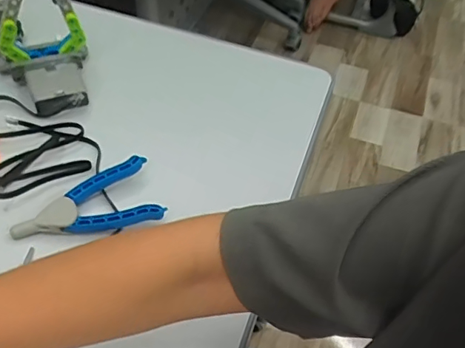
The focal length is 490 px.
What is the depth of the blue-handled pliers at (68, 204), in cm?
44.5
